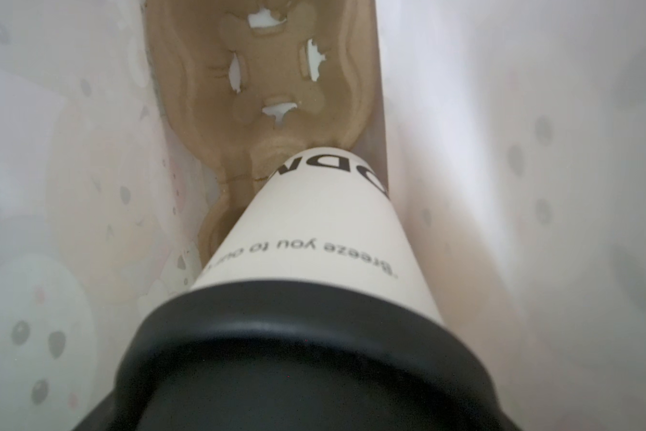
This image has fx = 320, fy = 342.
### how far is the white cup off the gripper line vertically in the hand cam
a. 4.2 centimeters down
b. 4.2 centimeters up
b

### Could you tell me the side and height adjustment to line the gripper up with the brown tray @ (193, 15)?
a. 5.7 centimeters to the right; 9.0 centimeters down
b. 5.7 centimeters to the left; 9.0 centimeters down
c. 5.7 centimeters to the left; 9.0 centimeters up
d. 5.7 centimeters to the right; 9.0 centimeters up
c

### how far is the brown tray in front of gripper along the direction its pointing
a. 13.1 centimeters
b. 6.3 centimeters
a

